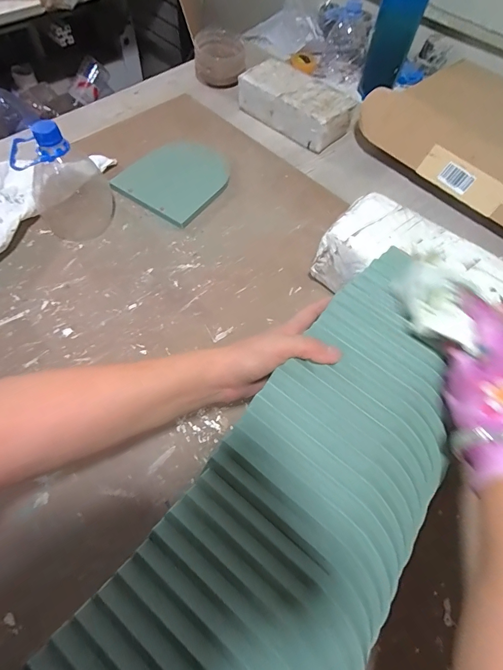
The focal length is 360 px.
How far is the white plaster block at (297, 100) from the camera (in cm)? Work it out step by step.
Edges: (240, 75), (346, 132)
Physical span ≈ 22.5 cm
Span in the image = √((346 - 240)² + (132 - 75)²) = 120 px
Distance = focal length × physical span / span in the image = 360 × 22.5 / 120 = 67.5 cm
